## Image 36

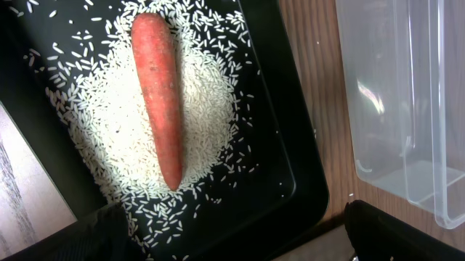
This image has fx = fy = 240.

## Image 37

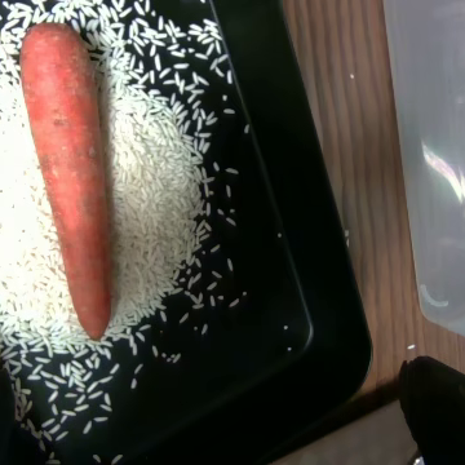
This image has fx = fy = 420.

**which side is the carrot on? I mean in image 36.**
left

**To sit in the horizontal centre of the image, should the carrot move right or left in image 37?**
right

